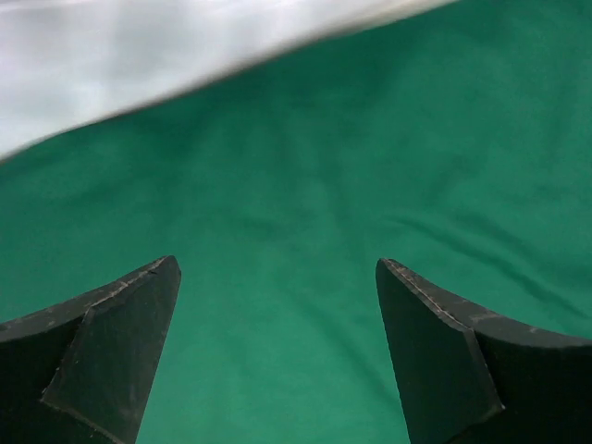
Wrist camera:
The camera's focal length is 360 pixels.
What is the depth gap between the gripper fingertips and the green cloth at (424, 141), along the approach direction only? Approx. 5.2 in.
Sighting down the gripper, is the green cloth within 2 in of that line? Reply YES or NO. NO.
